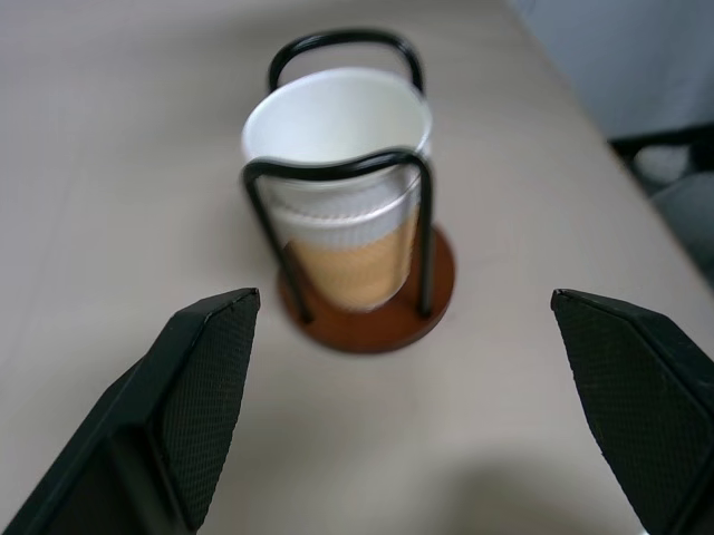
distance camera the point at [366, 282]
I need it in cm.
21.2 cm
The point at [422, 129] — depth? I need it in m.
0.184 m
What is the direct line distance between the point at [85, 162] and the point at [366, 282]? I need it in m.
0.279 m
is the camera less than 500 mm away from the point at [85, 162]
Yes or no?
yes
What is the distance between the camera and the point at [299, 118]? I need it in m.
0.206 m
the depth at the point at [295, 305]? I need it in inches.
9.5 in
